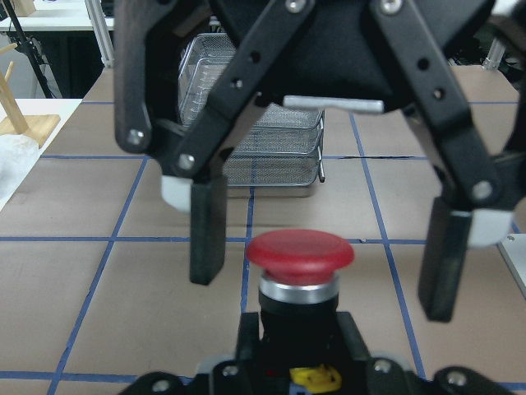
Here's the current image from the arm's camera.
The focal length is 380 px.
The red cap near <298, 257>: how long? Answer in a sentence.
Lengthwise, the red cap near <298, 257> comes in at around 3.7 cm.
